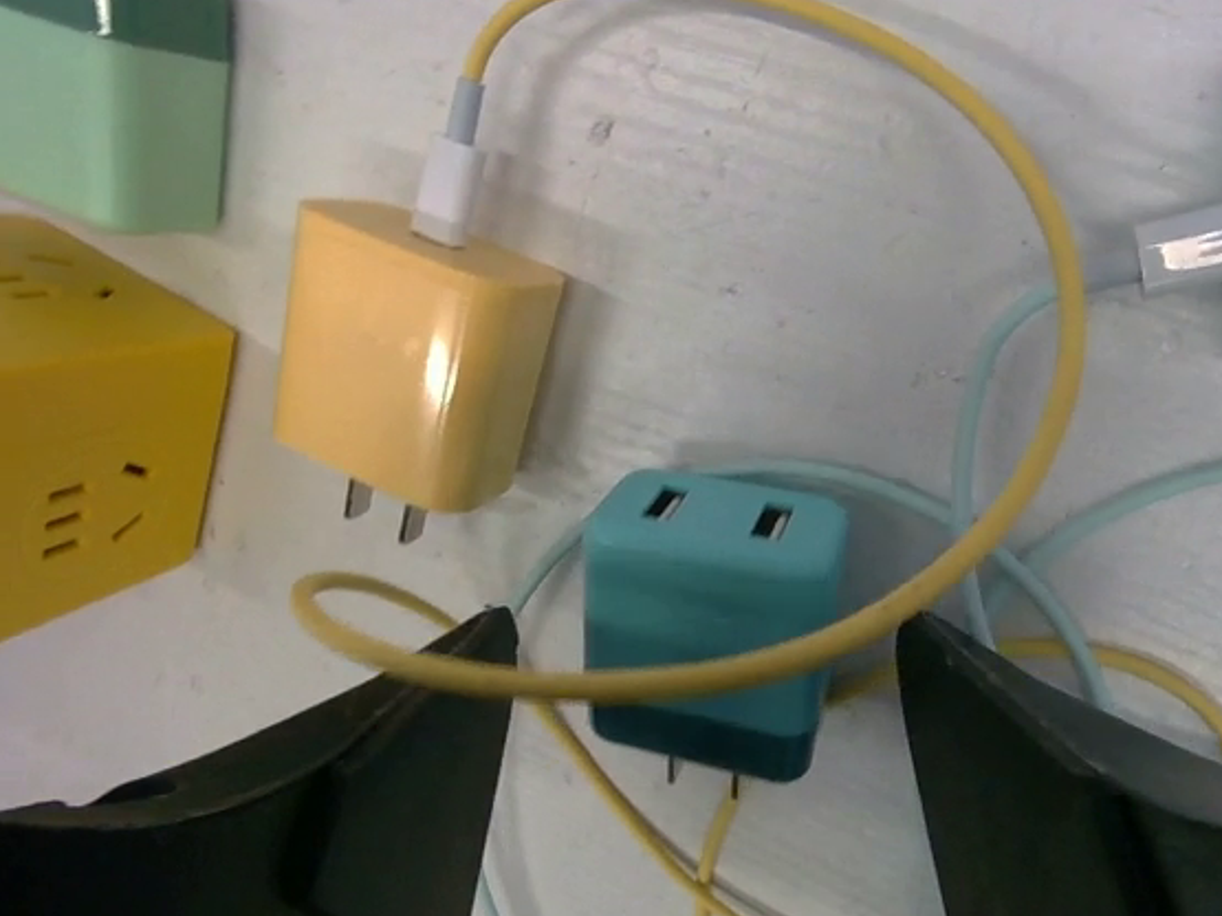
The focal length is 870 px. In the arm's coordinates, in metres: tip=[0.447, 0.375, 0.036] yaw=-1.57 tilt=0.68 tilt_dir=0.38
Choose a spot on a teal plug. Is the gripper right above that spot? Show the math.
Teal plug: at (111, 73)
Spot straight below the gripper: (705, 630)
Gap right in the picture: about -0.097 m
Gap up in the picture: about 0.092 m
Picture right, in the arm's axes = (cos(yaw), sin(yaw)) = (cos(-1.57), sin(-1.57)) = (0.001, -1.000)
Picture up, in the arm's axes = (-sin(yaw), cos(yaw)) = (1.000, 0.001)
Move = gap right * picture right + gap up * picture up = -0.097 * (0.001, -1.000) + 0.092 * (1.000, 0.001) = (0.092, 0.097) m
Goal = tip + move = (0.447, 0.375) + (0.092, 0.097) = (0.539, 0.472) m
Length of the move = sqrt(0.092^2 + 0.097^2) = 0.134 m
Lined up (within 0.02 m)? 0.134 >= 0.02, so no
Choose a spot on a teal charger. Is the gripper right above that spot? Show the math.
Teal charger: at (703, 566)
Spot straight below the gripper: (705, 630)
Gap right in the picture: about 0.005 m
Gap up in the picture: about 0.017 m
Picture right, in the arm's axes = (cos(yaw), sin(yaw)) = (cos(-1.57), sin(-1.57)) = (0.001, -1.000)
Picture up, in the arm's axes = (-sin(yaw), cos(yaw)) = (1.000, 0.001)
Move = gap right * picture right + gap up * picture up = 0.005 * (0.001, -1.000) + 0.017 * (1.000, 0.001) = (0.017, -0.005) m
Goal = tip + move = (0.447, 0.375) + (0.017, -0.005) = (0.464, 0.370) m
Length of the move = sqrt(0.017^2 + (-0.005)^2) = 0.018 m
Lined up (within 0.02 m)? 0.018 < 0.02, so yes
